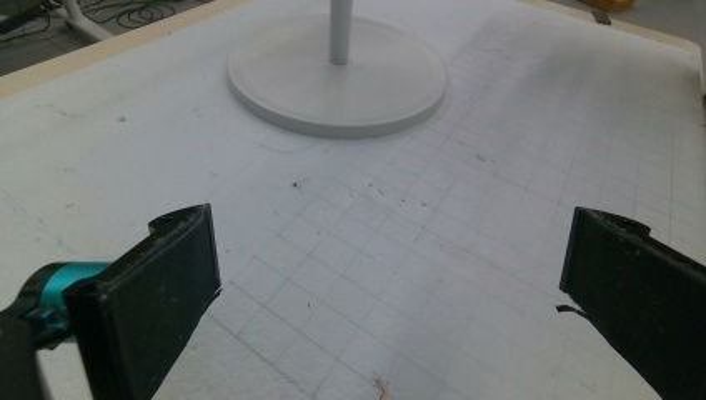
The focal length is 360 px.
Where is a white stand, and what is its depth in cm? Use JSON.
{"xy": [320, 94], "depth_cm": 30.8}
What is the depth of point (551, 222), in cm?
24.7
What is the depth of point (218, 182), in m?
0.246
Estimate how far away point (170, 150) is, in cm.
26.4
